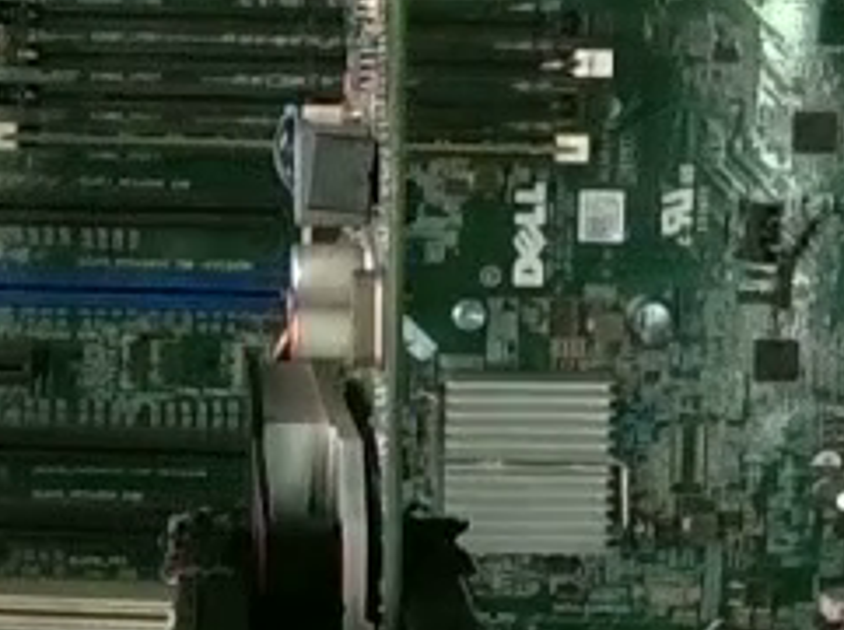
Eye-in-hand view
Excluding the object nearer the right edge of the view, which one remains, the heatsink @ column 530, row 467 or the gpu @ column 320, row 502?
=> the gpu
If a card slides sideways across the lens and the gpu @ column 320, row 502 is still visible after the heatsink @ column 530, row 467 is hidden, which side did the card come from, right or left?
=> right
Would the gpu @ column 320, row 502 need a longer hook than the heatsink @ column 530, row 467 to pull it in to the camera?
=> no
